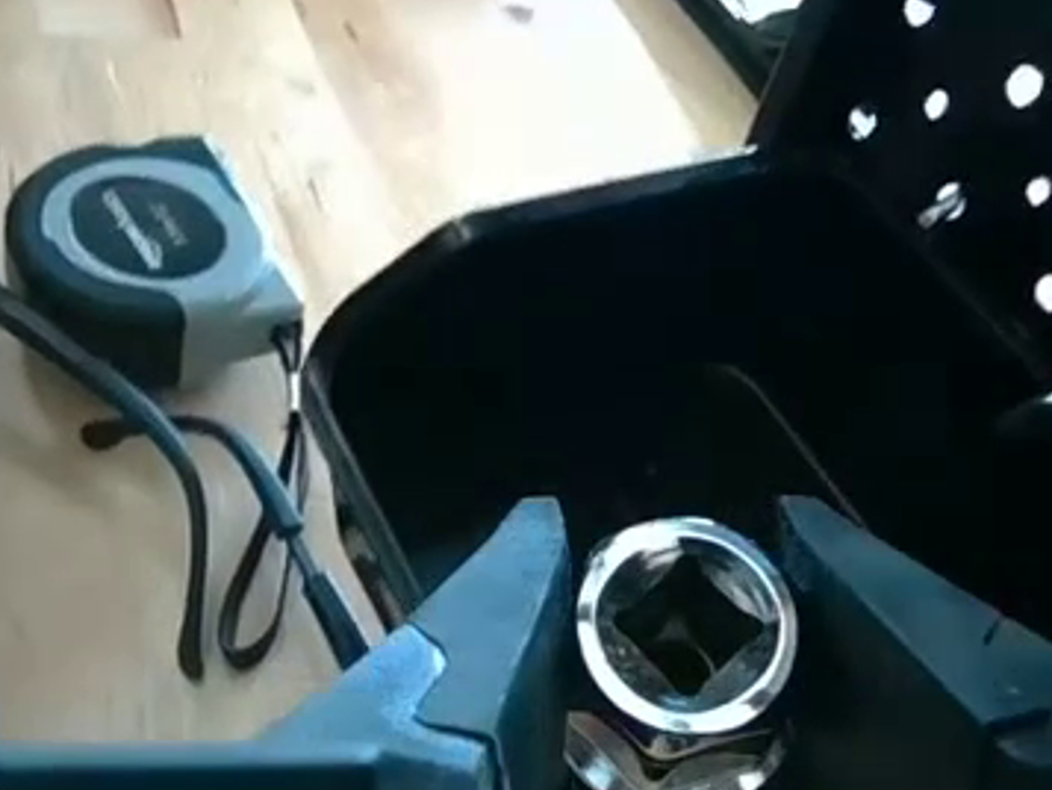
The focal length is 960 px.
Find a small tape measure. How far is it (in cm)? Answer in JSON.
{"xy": [139, 257], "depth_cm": 21.7}
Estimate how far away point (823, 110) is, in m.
0.18
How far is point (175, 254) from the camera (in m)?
0.22
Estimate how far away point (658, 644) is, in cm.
9.6
